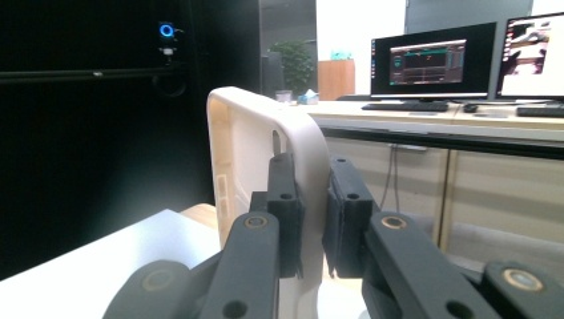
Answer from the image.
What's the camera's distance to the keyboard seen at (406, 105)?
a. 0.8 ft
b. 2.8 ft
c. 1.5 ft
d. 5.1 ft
d.
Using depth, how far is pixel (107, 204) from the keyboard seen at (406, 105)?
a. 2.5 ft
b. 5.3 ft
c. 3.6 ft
b.
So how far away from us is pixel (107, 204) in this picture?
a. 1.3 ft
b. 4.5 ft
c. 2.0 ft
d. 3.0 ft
b.
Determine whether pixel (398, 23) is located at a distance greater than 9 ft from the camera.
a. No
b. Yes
b.
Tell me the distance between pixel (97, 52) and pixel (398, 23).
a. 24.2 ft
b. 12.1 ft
b.
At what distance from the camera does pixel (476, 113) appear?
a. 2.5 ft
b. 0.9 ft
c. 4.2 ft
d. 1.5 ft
c.
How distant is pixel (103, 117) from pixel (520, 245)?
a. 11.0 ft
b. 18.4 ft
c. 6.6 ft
c.
